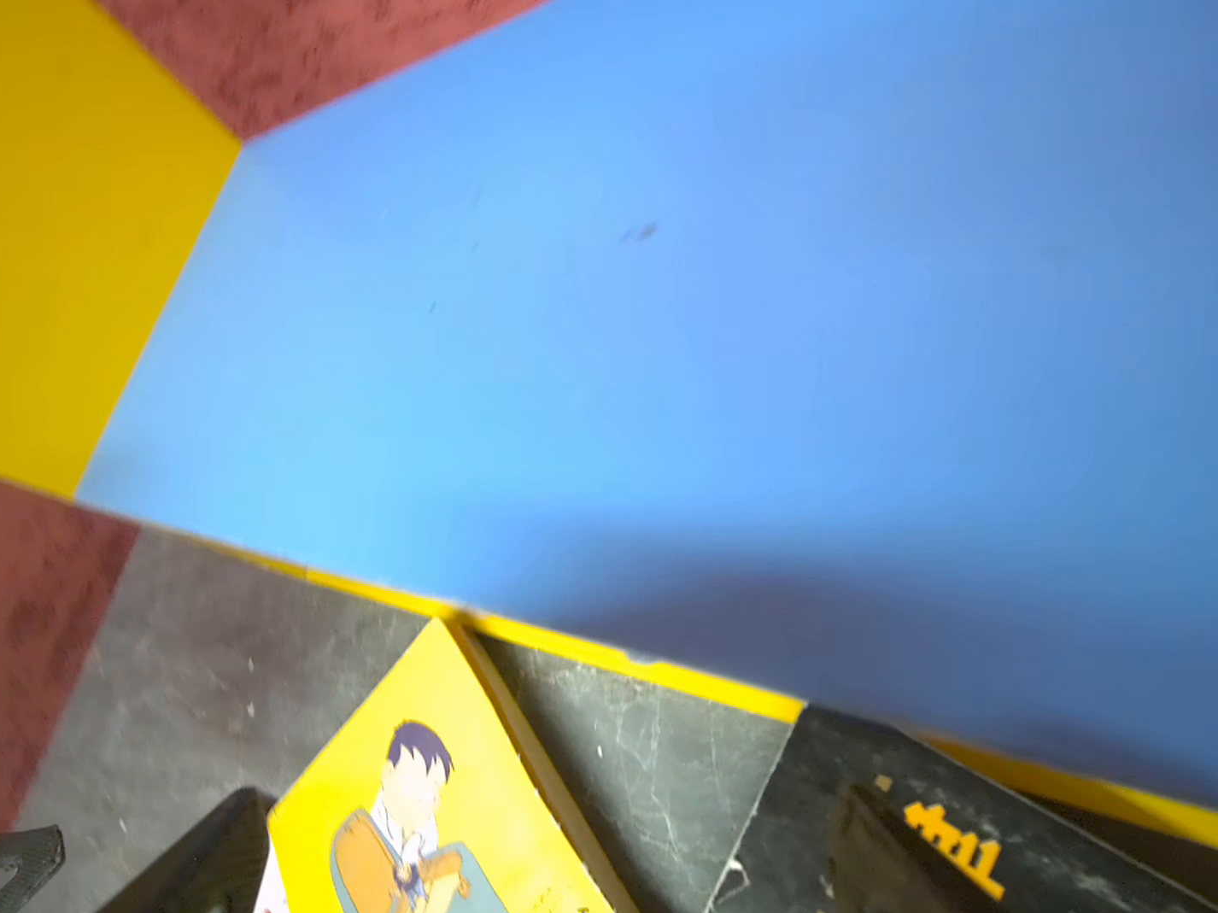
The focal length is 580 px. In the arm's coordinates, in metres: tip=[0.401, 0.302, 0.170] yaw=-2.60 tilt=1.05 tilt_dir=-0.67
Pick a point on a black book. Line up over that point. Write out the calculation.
Black book: pixel (1015, 886)
Spot straight below the gripper: (752, 820)
Error right in the image ≈ 0.071 m
Error up in the image ≈ -0.015 m
Image right, in the arm's axes = (cos(yaw), sin(yaw)) = (cos(-2.60), sin(-2.60)) = (-0.857, -0.516)
Image up, in the arm's axes = (-sin(yaw), cos(yaw)) = (0.516, -0.857)
Move = error right × image right + error up × image up = 0.071 × (-0.857, -0.516) + (-0.015) × (0.516, -0.857) = (-0.069, -0.024) m
Target = tip + move = (0.401, 0.302) + (-0.069, -0.024) = (0.332, 0.278) m
Distance to move = √((-0.069)² + (-0.024)²) = 0.073 m
Lined up to begin with (within 0.02 m)? 0.073 ≥ 0.02, so no
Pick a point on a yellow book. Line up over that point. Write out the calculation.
Yellow book: pixel (455, 851)
Spot straight below the gripper: (752, 820)
Error right in the image ≈ -0.120 m
Error up in the image ≈ -0.009 m
Image right, in the arm's axes = (cos(yaw), sin(yaw)) = (cos(-2.60), sin(-2.60)) = (-0.857, -0.516)
Image up, in the arm's axes = (-sin(yaw), cos(yaw)) = (0.516, -0.857)
Move = error right × image right + error up × image up = -0.120 × (-0.857, -0.516) + (-0.009) × (0.516, -0.857) = (0.098, 0.070) m
Target = tip + move = (0.401, 0.302) + (0.098, 0.070) = (0.499, 0.372) m
Distance to move = √(0.098² + 0.070²) = 0.120 m
Lined up to begin with (within 0.02 m)? 0.120 ≥ 0.02, so no
